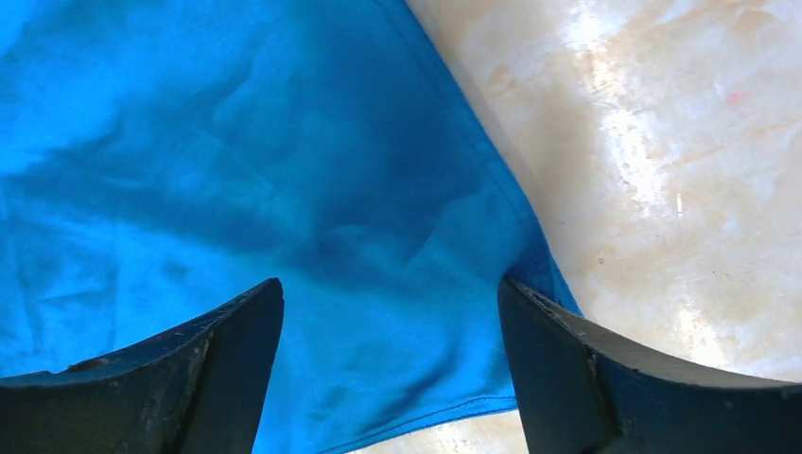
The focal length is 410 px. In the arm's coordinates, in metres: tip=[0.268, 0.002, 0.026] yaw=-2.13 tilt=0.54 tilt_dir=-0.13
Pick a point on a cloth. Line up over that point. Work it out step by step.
Cloth: at (243, 141)
Going straight down, the gripper lands at: (397, 273)
Gap right in the picture ≈ -0.059 m
Gap up in the picture ≈ 0.048 m
Picture right, in the arm's axes = (cos(yaw), sin(yaw)) = (cos(-2.13), sin(-2.13)) = (-0.531, -0.848)
Picture up, in the arm's axes = (-sin(yaw), cos(yaw)) = (0.848, -0.531)
Move = gap right × picture right + gap up × picture up = -0.059 × (-0.531, -0.848) + 0.048 × (0.848, -0.531) = (0.072, 0.025) m
Target = tip + move = (0.268, 0.002) + (0.072, 0.025) = (0.340, 0.027) m
Length of the move = √(0.072² + 0.025²) = 0.076 m
Lined up before moving (within 0.02 m)? 0.076 ≥ 0.02, so no
